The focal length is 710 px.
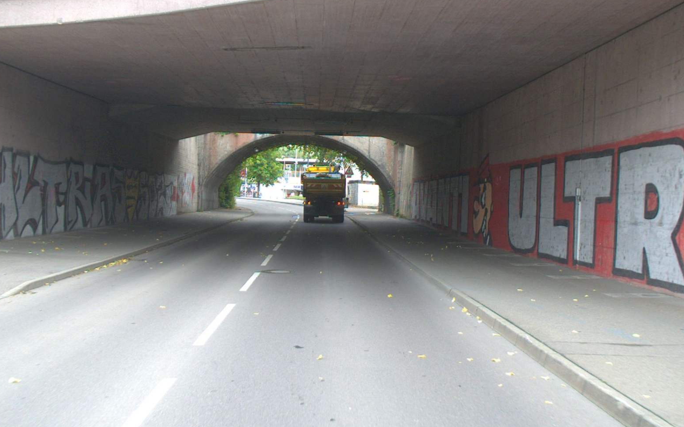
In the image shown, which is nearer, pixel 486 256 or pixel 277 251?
pixel 486 256

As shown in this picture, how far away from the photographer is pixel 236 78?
66.2ft

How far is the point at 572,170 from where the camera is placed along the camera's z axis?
53.4 ft

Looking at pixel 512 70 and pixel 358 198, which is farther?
pixel 358 198

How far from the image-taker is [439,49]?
49.9 ft

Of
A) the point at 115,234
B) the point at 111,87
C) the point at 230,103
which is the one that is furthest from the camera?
the point at 230,103

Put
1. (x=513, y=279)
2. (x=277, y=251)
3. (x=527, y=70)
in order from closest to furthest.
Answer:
(x=513, y=279)
(x=527, y=70)
(x=277, y=251)

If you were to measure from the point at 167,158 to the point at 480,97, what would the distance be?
67.5 ft

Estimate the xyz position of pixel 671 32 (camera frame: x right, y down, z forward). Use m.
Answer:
(5.51, -2.89, 11.92)

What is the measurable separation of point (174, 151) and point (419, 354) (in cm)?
3486

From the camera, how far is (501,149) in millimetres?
22595

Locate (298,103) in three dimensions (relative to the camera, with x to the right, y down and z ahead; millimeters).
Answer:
(-1578, -3821, 25809)

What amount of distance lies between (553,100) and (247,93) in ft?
33.0

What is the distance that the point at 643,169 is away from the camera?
12.7 meters

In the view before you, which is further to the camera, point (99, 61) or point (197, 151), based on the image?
point (197, 151)

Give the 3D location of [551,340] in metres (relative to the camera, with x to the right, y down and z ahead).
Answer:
(2.20, 1.27, 7.53)

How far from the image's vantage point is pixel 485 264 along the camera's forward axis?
17.0m

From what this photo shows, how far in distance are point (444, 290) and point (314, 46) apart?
592cm

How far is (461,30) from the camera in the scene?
1341 cm

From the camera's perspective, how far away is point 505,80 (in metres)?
19.3

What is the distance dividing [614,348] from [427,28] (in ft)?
25.4

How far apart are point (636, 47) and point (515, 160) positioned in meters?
7.91

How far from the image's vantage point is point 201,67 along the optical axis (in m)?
18.1
